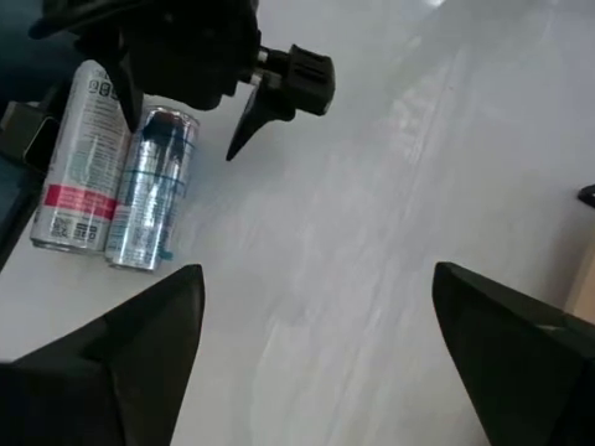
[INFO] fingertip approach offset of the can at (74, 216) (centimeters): 18.7
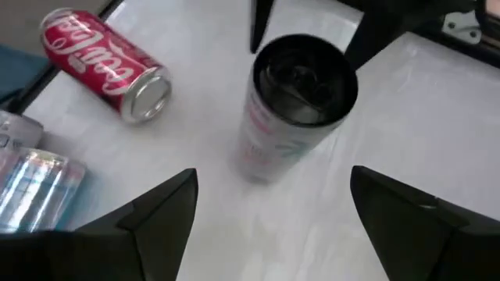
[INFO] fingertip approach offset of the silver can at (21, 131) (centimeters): 10.7
